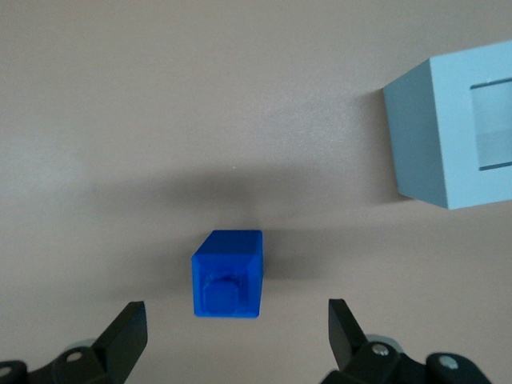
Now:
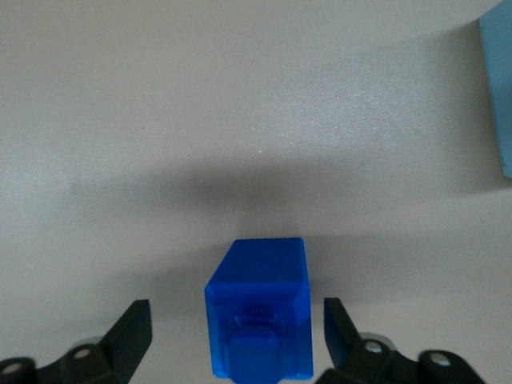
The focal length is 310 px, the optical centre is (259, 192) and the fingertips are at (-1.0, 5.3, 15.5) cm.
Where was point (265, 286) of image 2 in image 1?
[231, 256]
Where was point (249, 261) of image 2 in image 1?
[222, 243]
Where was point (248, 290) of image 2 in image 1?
[220, 258]
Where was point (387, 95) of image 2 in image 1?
[323, 134]
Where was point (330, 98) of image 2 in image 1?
[284, 133]
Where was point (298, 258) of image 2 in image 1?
[254, 240]
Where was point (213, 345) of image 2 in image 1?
[196, 294]
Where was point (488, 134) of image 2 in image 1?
[388, 165]
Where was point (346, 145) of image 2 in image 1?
[295, 165]
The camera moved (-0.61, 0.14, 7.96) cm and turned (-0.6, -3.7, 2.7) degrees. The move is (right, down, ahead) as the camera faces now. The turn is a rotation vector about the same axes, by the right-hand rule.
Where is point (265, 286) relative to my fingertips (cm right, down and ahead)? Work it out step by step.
Same point in image 1: (231, 256)
Lens distortion: small
Corrected for the turn = (231, 256) rotated by (0.6, 3.7, -2.7) degrees = (254, 253)
Disparity in y = 253 - 286 = -33 px
Pixels from centre = 253 - 192 = 61 px
Depth = (focal length * move down - pixels from centre * move ahead) / disparity = (310 * 0.14 - 61 * 7.96) / (-33) = (43.4 - 485.56) / (-33) = -442.16 / (-33) = 13.4 cm
Right of the camera = (x - centre x) * depth / focal length = (265 - 259) * 13.4 / 310 = 0.3 cm
Down from the camera = (y - centre y) * depth / focal length = (286 - 192) * 13.4 / 310 = 4.1 cm
From the fingertips = (right, down, depth) - fingertips = (0.3, 4.1, 13.4) - (-1.0, 5.3, 15.5) = (1.3, -1.2, -2.1) cm
Would the fingertips close on that exact spot? maybe
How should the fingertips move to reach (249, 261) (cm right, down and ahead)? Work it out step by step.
Same point in image 1: (222, 243)
Lens distortion: small
Corrected for the turn = (222, 243) rotated by (0.6, 3.7, -2.7) degrees = (245, 241)
Disparity in y = 241 - 261 = -20 px
Pixels from centre = 241 - 192 = 49 px
Depth = (focal length * move down - pixels from centre * move ahead) / disparity = (310 * 0.14 - 49 * 7.96) / (-20) = (43.4 - 390.04) / (-20) = -346.64 / (-20) = 17.3 cm
Right of the camera = (x - centre x) * depth / focal length = (249 - 259) * 17.3 / 310 = -0.6 cm
Down from the camera = (y - centre y) * depth / focal length = (261 - 192) * 17.3 / 310 = 3.9 cm
From the fingertips = (right, down, depth) - fingertips = (-0.6, 3.9, 17.3) - (-1.0, 5.3, 15.5) = (0.4, -1.4, 1.8) cm
Would the fingertips close on that exact spot? no
